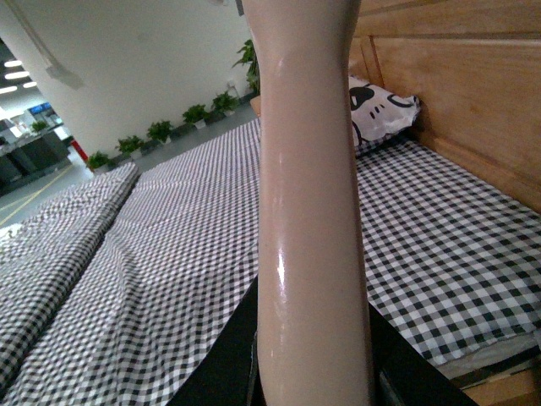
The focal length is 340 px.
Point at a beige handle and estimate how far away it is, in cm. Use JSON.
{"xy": [308, 169], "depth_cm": 7.9}
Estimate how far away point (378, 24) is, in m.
0.778
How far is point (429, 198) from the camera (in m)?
0.629
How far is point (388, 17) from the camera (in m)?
0.718
